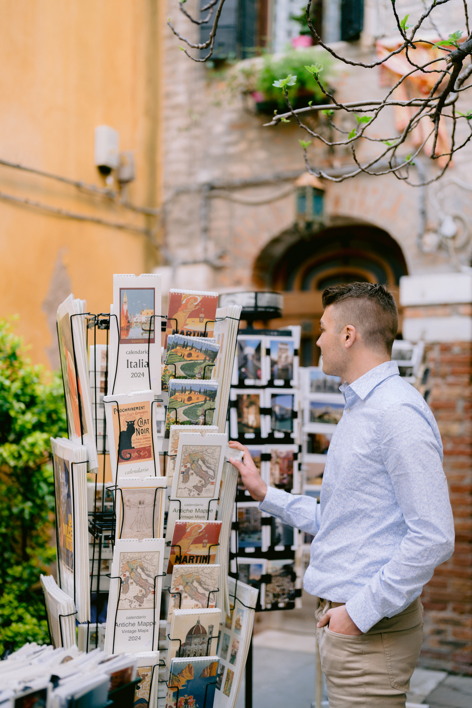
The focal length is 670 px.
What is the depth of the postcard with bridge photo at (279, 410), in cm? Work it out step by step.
Endpoints: (280, 389), (280, 438)
True span ~ 23.2 cm
Apparent span = 438 - 389 = 49 px
Depth = focal length * true span / apparent span = 670 * 23.2 / 49 = 317.2 cm
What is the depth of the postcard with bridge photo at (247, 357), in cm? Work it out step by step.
Endpoints: (249, 335), (249, 385)
True span ~ 23.2 cm
Apparent span = 385 - 335 = 50 px
Depth = focal length * true span / apparent span = 670 * 23.2 / 50 = 310.9 cm
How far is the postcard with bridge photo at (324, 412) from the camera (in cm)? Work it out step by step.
Endpoints: (309, 411), (342, 414)
True span ~ 18.4 cm
Apparent span = sqrt((342 - 309)**2 + (414 - 411)**2) = 33 px
Depth = focal length * true span / apparent span = 670 * 18.4 / 33 = 373.6 cm
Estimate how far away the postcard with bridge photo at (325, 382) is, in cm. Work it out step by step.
Endpoints: (309, 380), (341, 380)
True span ~ 17.9 cm
Apparent span = 341 - 309 = 32 px
Depth = focal length * true span / apparent span = 670 * 17.9 / 32 = 374.8 cm
